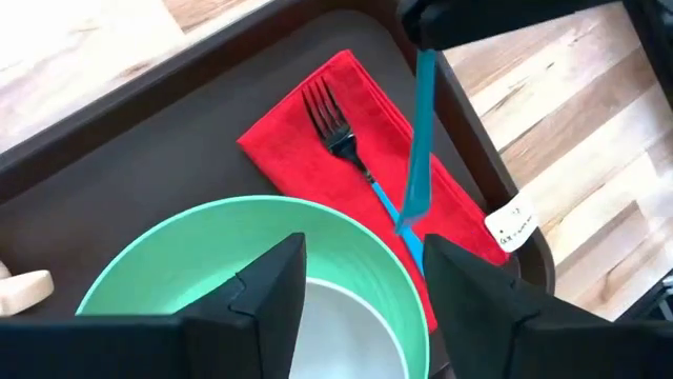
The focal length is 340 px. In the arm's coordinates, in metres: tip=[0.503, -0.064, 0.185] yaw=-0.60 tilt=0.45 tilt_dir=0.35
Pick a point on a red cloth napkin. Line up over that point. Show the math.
Red cloth napkin: at (305, 147)
Where the gripper would land: (301, 221)
Error right in the image ≈ 0.007 m
Error up in the image ≈ 0.056 m
Image right, in the arm's axes = (cos(yaw), sin(yaw)) = (cos(-0.60), sin(-0.60)) = (0.825, -0.565)
Image up, in the arm's axes = (-sin(yaw), cos(yaw)) = (0.565, 0.825)
Move = error right * image right + error up * image up = 0.007 * (0.825, -0.565) + 0.056 * (0.565, 0.825) = (0.037, 0.042) m
Target = tip + move = (0.503, -0.064) + (0.037, 0.042) = (0.540, -0.022) m
Distance to move = sqrt(0.037^2 + 0.042^2) = 0.056 m
Lined up before moving (within 0.02 m)? 0.056 >= 0.02, so no
